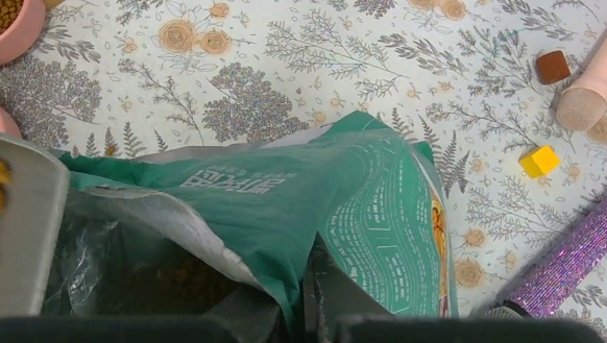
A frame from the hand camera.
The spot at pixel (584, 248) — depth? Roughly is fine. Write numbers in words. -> eighteen inches
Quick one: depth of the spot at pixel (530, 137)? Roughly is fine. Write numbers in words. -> twenty inches
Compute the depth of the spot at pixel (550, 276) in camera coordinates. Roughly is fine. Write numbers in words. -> eighteen inches
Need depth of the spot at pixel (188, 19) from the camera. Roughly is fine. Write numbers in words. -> twenty inches
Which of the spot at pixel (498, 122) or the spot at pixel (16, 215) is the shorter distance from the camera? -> the spot at pixel (16, 215)
